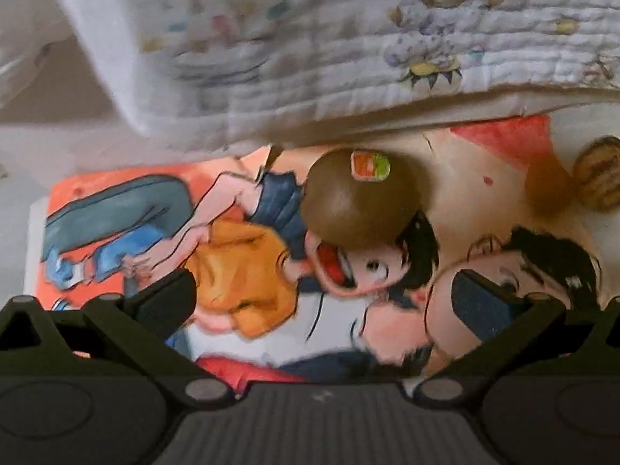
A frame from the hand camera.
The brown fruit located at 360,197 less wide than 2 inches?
No.
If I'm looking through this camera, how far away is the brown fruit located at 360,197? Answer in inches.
I'd say 8.2 inches.
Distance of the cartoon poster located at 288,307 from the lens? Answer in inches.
Around 8.3 inches.
